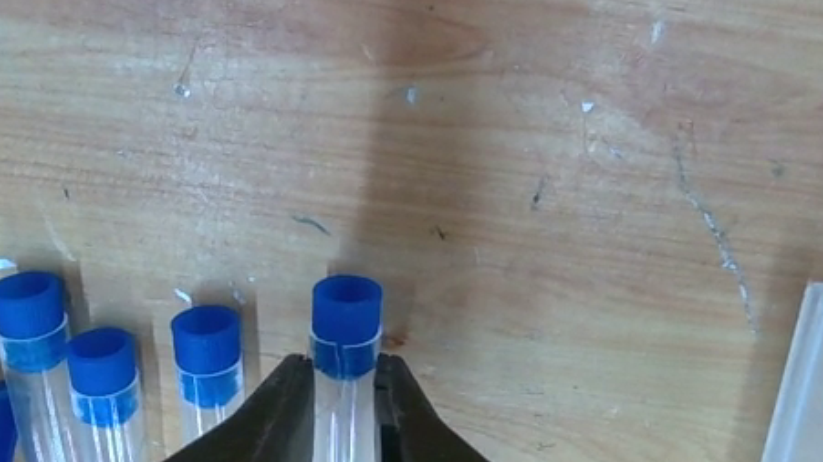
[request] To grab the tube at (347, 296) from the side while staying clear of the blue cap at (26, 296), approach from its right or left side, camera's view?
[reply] Right.
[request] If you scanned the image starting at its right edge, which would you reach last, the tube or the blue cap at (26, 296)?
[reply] The blue cap.
